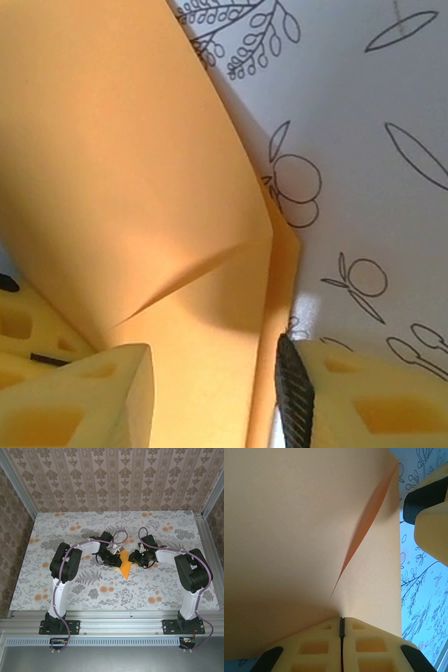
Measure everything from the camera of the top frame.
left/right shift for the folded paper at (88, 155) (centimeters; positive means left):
3.1
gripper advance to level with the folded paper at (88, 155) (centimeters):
4.5
